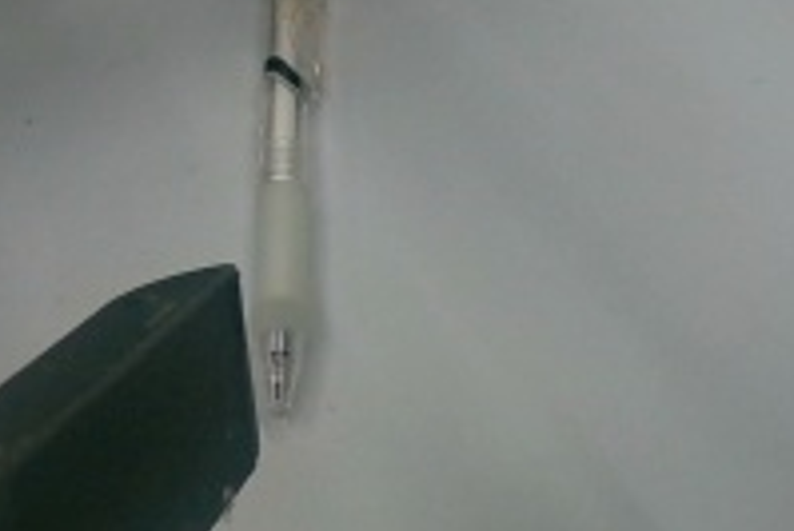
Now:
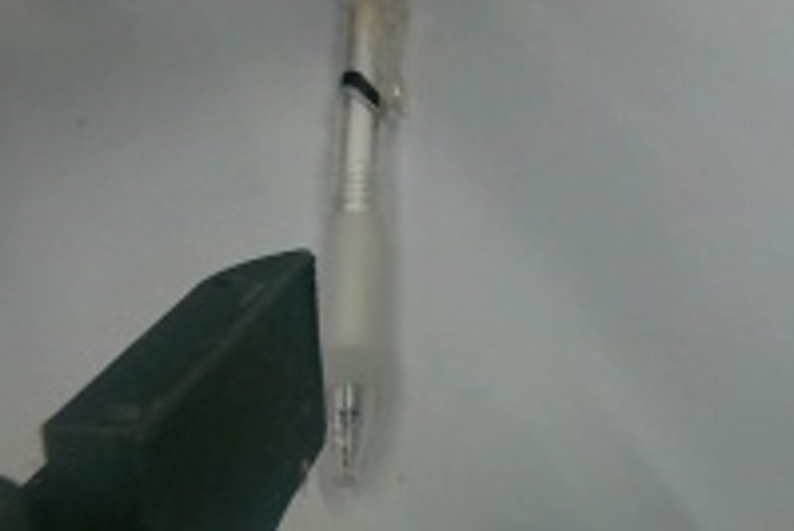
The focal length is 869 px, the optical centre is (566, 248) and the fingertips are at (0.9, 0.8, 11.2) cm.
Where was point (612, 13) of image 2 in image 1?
out of view
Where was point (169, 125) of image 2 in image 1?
[109, 117]
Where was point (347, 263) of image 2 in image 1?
[275, 226]
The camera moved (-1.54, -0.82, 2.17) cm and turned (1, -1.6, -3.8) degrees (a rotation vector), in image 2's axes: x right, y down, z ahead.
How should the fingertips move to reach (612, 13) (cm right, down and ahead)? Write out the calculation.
In image 1: out of view, so can't triangulate
Estimated depth: about 22.7 cm
Right of the camera = (x - centre x) * depth / focal length = (612 - 566) * 22.7 / 869 = 1.2 cm
Down from the camera = (y - centre y) * depth / focal length = (13 - 248) * 22.7 / 869 = -6.1 cm
From the fingertips = (right, down, depth) - fingertips = (1.2, -6.1, 22.7) - (0.9, 0.8, 11.2) = (0.3, -6.9, 11.5) cm
Between the fingers? no
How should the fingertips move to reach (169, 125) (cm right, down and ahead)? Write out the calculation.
In image 1: (109, 117)
Lens distortion: small, but there's too little parallax to triangulate reliably
Estimated depth: about 20.1 cm
Right of the camera = (x - centre x) * depth / focal length = (169 - 566) * 20.1 / 869 = -9.2 cm
Down from the camera = (y - centre y) * depth / focal length = (125 - 248) * 20.1 / 869 = -2.8 cm
From the fingertips = (right, down, depth) - fingertips = (-9.2, -2.8, 20.1) - (0.9, 0.8, 11.2) = (-10.1, -3.6, 8.9) cm
Between the fingers? no
